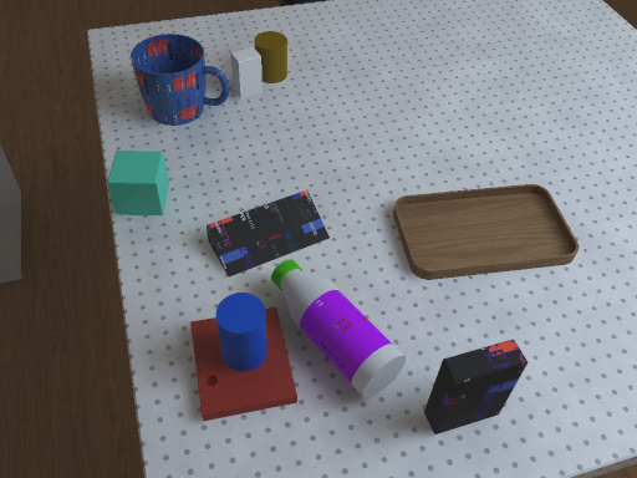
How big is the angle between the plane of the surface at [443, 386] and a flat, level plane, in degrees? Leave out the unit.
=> 90
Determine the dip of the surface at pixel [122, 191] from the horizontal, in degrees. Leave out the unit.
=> 90
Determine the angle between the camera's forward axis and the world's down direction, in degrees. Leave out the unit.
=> 41
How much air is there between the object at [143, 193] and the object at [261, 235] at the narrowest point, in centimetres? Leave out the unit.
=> 7
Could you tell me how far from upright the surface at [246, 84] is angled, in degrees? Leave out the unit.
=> 1
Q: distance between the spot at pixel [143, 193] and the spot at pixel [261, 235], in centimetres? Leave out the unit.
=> 14
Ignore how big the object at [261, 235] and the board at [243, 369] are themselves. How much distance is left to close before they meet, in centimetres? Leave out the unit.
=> 6
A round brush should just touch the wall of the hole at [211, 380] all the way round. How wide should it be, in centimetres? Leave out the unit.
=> 1
